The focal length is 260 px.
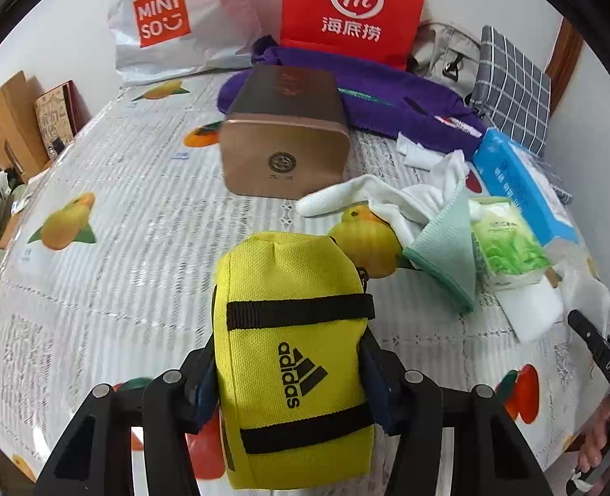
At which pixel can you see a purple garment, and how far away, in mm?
(400, 98), 335 mm

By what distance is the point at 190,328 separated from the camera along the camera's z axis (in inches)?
4.89

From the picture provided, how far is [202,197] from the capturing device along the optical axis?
176mm

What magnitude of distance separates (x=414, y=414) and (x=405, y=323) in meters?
0.091

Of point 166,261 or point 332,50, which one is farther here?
point 332,50

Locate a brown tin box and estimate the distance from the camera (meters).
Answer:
(286,139), 0.142 meters

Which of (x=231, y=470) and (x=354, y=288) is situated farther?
(x=354, y=288)

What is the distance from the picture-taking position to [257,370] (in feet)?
0.265

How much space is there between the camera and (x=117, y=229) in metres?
0.151

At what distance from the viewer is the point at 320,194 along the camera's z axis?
0.567ft

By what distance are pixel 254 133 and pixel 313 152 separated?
0.038 m

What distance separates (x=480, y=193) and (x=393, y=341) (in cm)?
21.6

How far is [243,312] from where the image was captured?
0.089m

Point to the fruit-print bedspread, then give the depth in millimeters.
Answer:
(122, 232), 150 millimeters

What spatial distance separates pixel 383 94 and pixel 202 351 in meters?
0.404

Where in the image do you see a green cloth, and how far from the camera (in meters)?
[449,247], 0.125 meters

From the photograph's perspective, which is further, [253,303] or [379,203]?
[379,203]

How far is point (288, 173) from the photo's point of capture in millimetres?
164

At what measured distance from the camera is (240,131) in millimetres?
136

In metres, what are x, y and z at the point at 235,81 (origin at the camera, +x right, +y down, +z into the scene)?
(-0.071, -0.179, 0.222)

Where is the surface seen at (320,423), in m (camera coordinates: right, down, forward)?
(0.007, 0.064, 0.077)

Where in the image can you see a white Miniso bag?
(163, 24)
